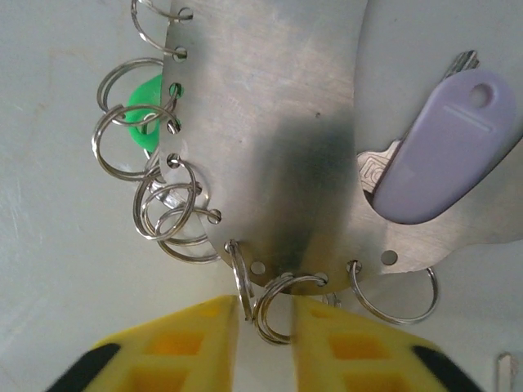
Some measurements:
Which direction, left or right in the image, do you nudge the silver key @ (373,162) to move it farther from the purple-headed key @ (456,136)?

left

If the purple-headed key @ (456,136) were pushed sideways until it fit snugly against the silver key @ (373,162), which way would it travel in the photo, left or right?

left

